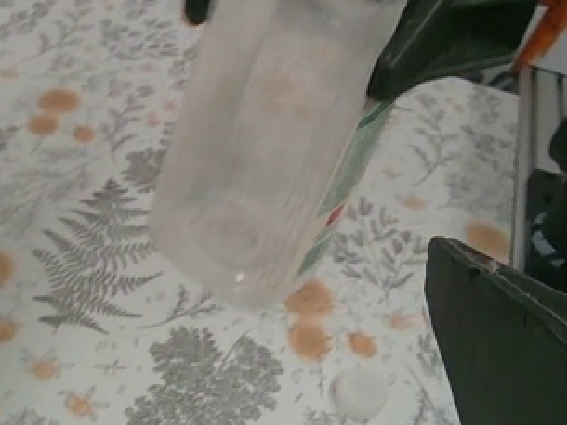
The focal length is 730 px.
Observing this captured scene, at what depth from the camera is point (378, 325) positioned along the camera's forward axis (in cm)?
55.3

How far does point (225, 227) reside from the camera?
25.1cm

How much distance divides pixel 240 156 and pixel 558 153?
0.410 m

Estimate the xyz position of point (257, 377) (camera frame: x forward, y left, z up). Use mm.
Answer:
(498, 19, -110)

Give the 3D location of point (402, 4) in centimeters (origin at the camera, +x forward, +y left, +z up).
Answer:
(20.0, -3.2, 5.7)

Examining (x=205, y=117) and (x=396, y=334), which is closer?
(x=205, y=117)

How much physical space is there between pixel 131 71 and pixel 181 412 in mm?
386

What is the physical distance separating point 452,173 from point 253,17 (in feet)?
1.699

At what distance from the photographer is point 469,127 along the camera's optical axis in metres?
0.768

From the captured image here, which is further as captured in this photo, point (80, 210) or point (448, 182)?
point (448, 182)

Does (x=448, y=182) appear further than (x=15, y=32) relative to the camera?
No

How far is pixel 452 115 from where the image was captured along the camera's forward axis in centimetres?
77.8

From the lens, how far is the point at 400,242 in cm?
62.1

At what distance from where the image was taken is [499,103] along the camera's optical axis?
31.94 inches

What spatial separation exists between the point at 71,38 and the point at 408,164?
374 millimetres

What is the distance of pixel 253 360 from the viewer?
0.507 m

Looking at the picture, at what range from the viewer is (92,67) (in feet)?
2.361
